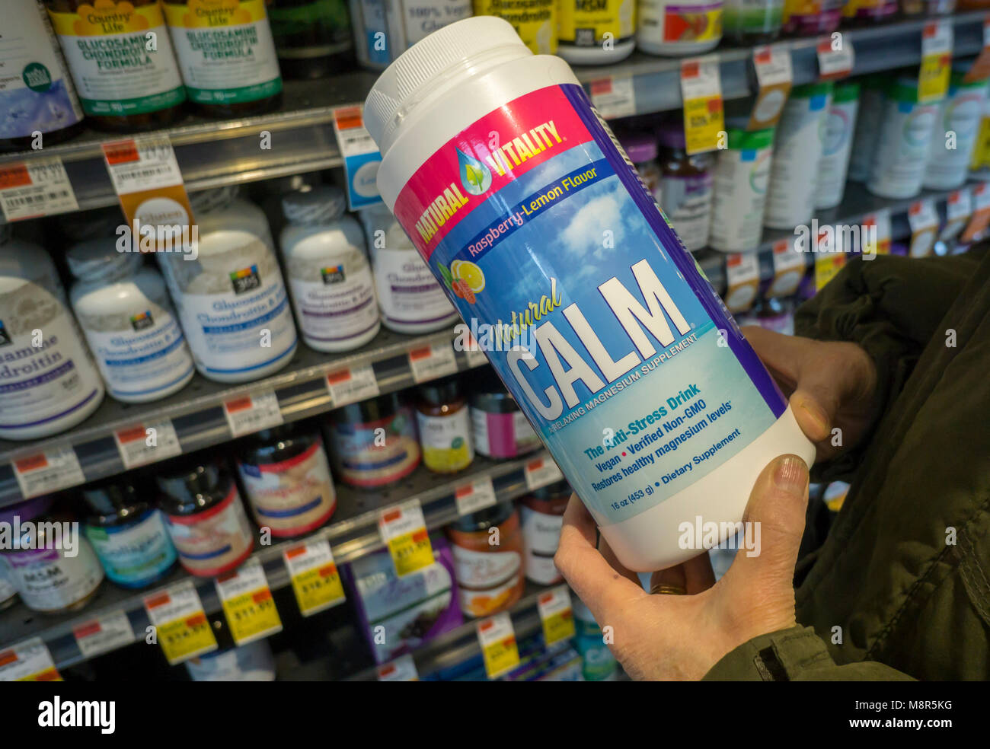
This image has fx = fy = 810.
Q: What's the depth of the supplement bottle seen at column 578, row 286 in this frame? Give it in cm.
A: Its depth is about 31.3 cm.
Q: Distance from the white plastic lid seen at column 434, row 69 to pixel column 988, row 480? Give it in cm.
A: The distance is about 25.5 cm.
Q: Which has the larger distance to the camera, pixel column 209, row 4 or pixel column 636, row 262?
A: Pixel column 209, row 4 is the more distant one.
Q: For this image, determine the depth of pixel column 542, row 180. Give it in cm.
A: Roughly 31.2 cm from the viewpoint.
Q: Pixel column 988, row 480 is how far from the camera? Give it in cm.
A: I'd estimate 29.0 cm.
Q: Check whether the distance from the camera to the white plastic lid seen at column 434, row 69 is below 62 cm. Reply YES or NO.
A: YES
Q: how far is pixel column 542, row 180 from the supplement bottle seen at column 578, row 286 in real life
Give it in cm.
A: Around 4.3 cm, point to point.
